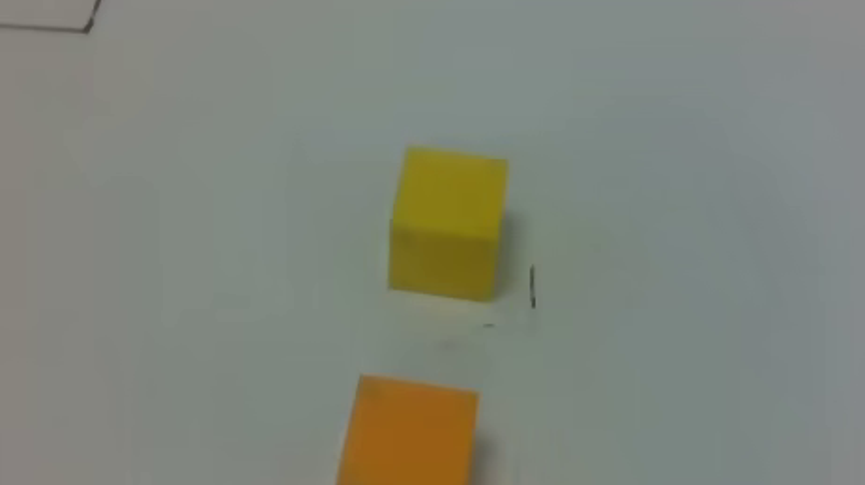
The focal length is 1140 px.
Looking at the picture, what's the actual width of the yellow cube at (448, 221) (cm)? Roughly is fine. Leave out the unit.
4
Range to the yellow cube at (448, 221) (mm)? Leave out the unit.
423
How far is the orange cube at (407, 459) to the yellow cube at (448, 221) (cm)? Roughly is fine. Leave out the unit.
10
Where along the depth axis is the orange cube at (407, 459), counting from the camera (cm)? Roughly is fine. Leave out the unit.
36
